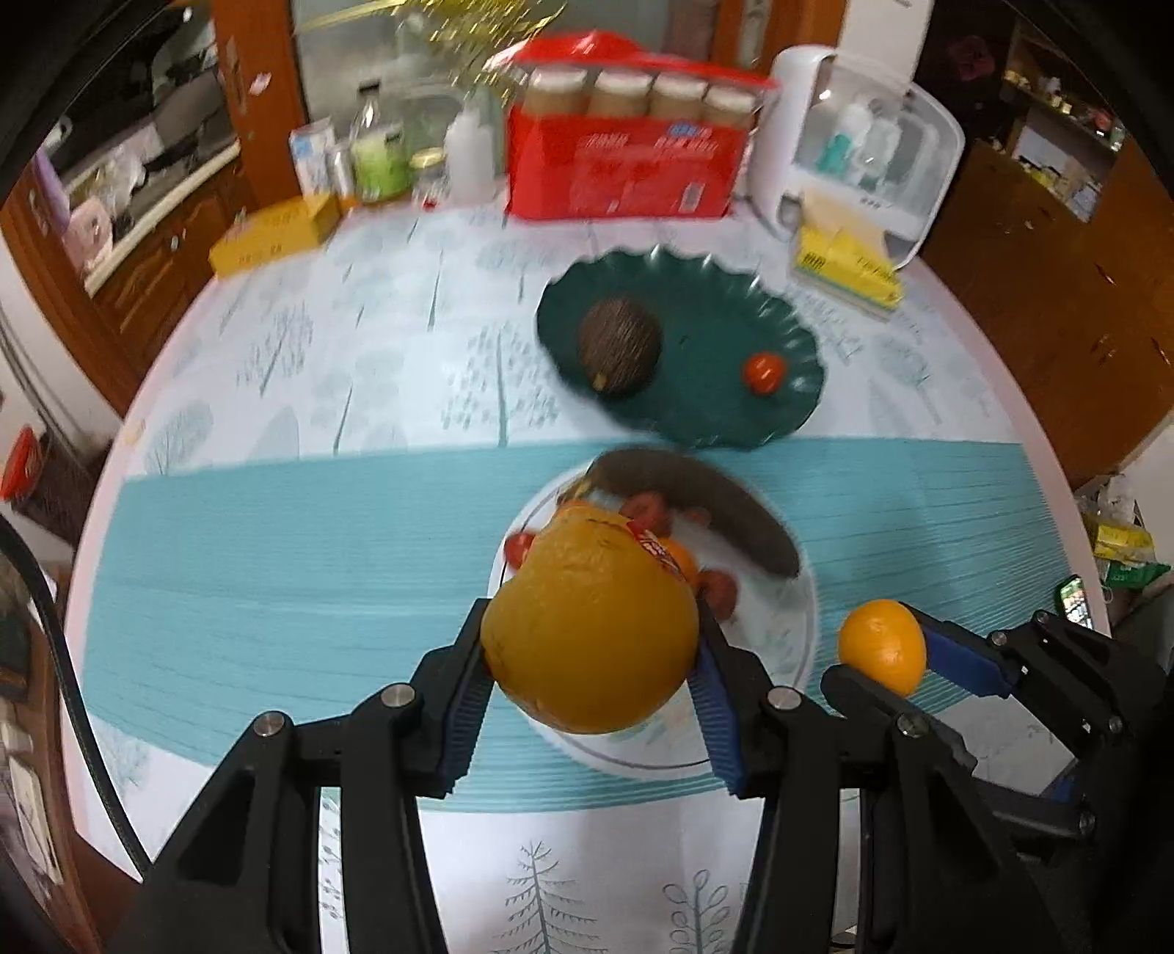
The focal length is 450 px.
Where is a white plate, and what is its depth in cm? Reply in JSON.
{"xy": [776, 617], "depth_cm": 25.3}
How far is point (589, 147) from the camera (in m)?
0.367
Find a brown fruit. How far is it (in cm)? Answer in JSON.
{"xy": [617, 329], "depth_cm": 28.6}
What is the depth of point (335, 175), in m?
0.436
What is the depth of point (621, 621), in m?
0.087
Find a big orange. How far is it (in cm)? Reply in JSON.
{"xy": [882, 641], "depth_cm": 11.2}
